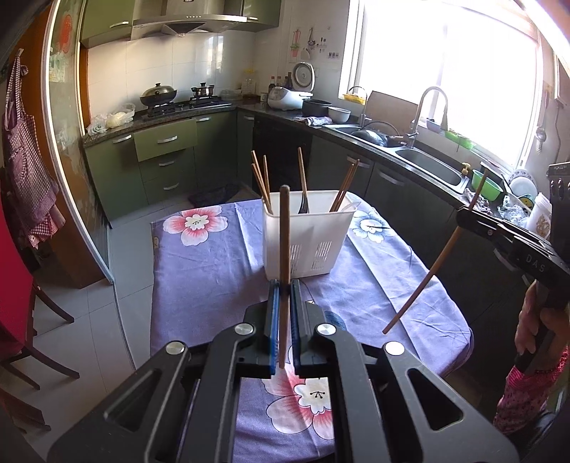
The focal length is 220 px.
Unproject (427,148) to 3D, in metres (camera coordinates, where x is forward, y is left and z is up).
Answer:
(1.074, -0.895, 0.525)

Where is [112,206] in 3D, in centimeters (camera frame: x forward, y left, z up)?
(137.6, 139.7, 21.9)

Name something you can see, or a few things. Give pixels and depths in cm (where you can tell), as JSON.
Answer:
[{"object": "white slotted utensil holder", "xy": [306, 237], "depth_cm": 34.4}, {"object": "green bowl", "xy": [486, 185]}, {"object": "sink", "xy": [431, 167], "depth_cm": 99.6}, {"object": "purple flowered cloth", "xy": [200, 271], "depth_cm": 41.0}]

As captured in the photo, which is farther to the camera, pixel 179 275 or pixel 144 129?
pixel 144 129

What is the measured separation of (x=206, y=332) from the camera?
0.315 metres

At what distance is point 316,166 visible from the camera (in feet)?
3.904

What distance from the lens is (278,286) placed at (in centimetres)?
12.2

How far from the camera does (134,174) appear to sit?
4.494 ft

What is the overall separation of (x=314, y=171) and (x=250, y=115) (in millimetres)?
739

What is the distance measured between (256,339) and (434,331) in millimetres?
428

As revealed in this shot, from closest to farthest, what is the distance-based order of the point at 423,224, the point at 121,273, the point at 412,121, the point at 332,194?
the point at 332,194 → the point at 423,224 → the point at 412,121 → the point at 121,273

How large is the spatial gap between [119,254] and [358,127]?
189.3cm

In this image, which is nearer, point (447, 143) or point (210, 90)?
point (447, 143)

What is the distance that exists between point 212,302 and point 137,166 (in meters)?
1.532

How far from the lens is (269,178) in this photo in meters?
1.611

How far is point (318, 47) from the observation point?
1.331 meters

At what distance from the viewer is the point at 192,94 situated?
1732mm

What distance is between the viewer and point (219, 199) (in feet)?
6.219
